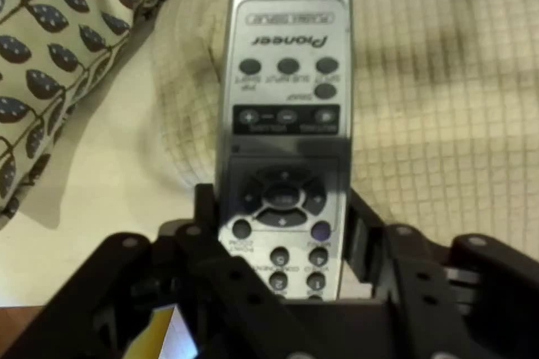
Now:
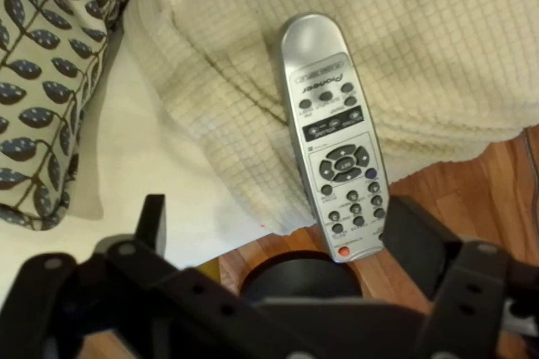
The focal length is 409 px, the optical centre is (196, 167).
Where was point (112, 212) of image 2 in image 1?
[69, 226]
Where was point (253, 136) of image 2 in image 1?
hidden
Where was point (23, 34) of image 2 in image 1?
[23, 5]
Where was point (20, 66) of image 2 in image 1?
[6, 44]
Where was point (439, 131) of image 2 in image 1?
hidden
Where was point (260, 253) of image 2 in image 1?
hidden
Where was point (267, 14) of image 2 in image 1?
hidden
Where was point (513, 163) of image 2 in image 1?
hidden
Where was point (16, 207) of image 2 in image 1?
out of view
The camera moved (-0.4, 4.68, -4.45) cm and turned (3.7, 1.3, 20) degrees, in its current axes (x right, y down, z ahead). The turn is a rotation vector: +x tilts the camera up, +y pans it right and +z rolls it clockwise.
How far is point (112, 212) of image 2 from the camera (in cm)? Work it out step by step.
In image 1: (69, 226)
Lens distortion: small
Without the rotation = (69, 226) rotated by (-3.7, -1.3, -20) degrees = (90, 296)
Shift in y = 296 - 212 = 84 px
Pixels from centre = 296 - 167 = 129 px
Depth = (focal length * move down - pixels from centre * move ahead) / shift = (409 * 4.68 - 129 * (-4.45)) / 84 = (1914.12 - (-574.05)) / 84 = 2488.17 / 84 = 29.6 cm
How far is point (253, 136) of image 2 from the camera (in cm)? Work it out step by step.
In image 1: hidden, so can't triangulate
Depth by eye ≈ 25.5 cm
